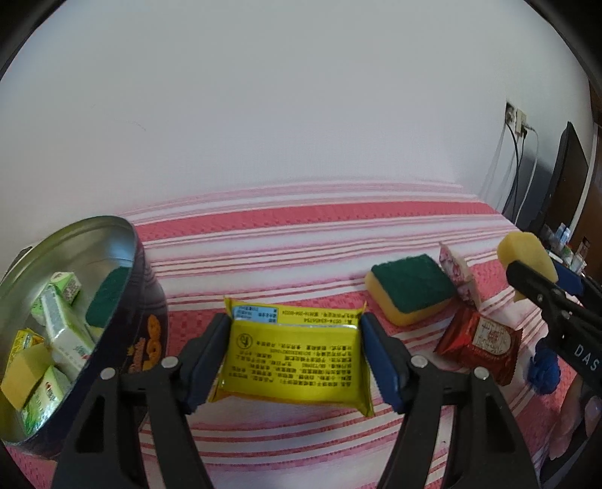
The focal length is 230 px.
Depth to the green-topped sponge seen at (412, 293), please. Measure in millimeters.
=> It's about 162 millimeters away.
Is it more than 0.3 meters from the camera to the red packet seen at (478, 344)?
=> Nope.
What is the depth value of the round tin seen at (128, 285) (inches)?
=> That's 4.3 inches.
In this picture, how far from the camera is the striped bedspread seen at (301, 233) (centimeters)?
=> Estimated at 26.8 centimeters.
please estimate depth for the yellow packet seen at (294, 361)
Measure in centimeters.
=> It's about 9.8 centimeters away.
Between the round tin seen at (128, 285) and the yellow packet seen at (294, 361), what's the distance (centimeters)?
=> Approximately 10.3 centimeters.
